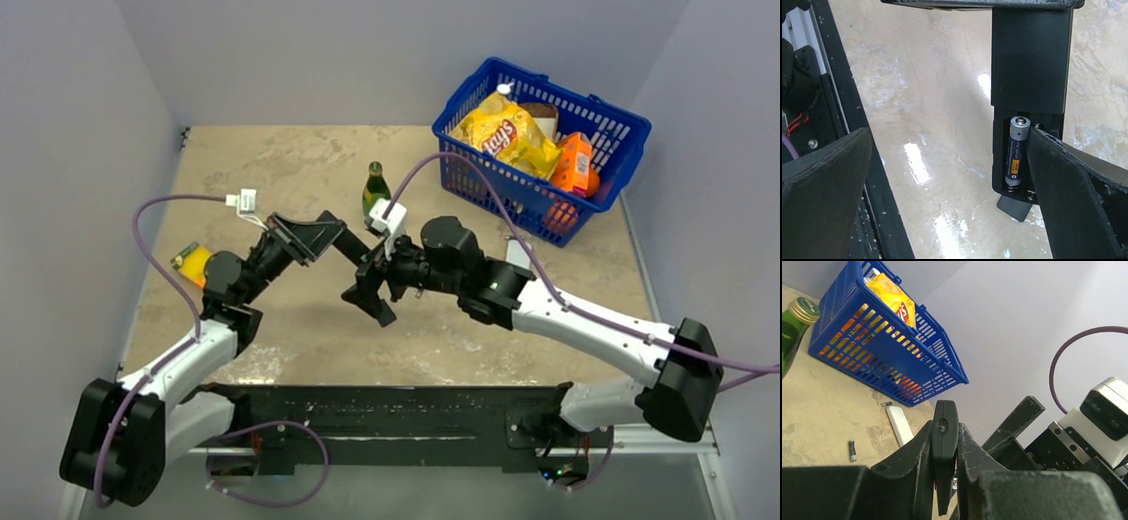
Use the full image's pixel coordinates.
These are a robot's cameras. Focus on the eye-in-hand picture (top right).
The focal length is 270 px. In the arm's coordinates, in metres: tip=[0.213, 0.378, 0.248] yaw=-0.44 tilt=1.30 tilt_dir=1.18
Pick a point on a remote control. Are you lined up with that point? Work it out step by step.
Remote control: at (1030, 68)
Going straight down, the gripper lands at: (980, 184)
Error right in the picture ≈ 0.044 m
Error up in the picture ≈ 0.023 m
Picture right, in the arm's axes = (cos(yaw), sin(yaw)) = (cos(-0.44), sin(-0.44)) = (0.905, -0.426)
Picture up, in the arm's axes = (-sin(yaw), cos(yaw)) = (0.426, 0.905)
Move = error right · picture right + error up · picture up = 0.044 · (0.905, -0.426) + 0.023 · (0.426, 0.905) = (0.050, 0.002) m
Goal = tip + move = (0.213, 0.378) + (0.050, 0.002) = (0.263, 0.380) m
Length of the move = √(0.050² + 0.002²) = 0.050 m
Lined up (within 0.02 m)? 0.050 ≥ 0.02, so no
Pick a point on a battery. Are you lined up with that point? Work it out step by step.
Battery: at (1018, 155)
Going straight down, the gripper lands at: (980, 184)
Error right in the picture ≈ 0.036 m
Error up in the picture ≈ -0.013 m (measured in the arm's xy plane; from this camera angle, the point appears above the landing spot)
Picture right, in the arm's axes = (cos(yaw), sin(yaw)) = (cos(-0.44), sin(-0.44)) = (0.905, -0.426)
Picture up, in the arm's axes = (-sin(yaw), cos(yaw)) = (0.426, 0.905)
Move = error right · picture right + error up · picture up = 0.036 · (0.905, -0.426) + (-0.013) · (0.426, 0.905) = (0.027, -0.027) m
Goal = tip + move = (0.213, 0.378) + (0.027, -0.027) = (0.240, 0.351) m
Length of the move = √(0.027² + (-0.027)²) = 0.038 m
Lined up (within 0.02 m)? 0.038 ≥ 0.02, so no
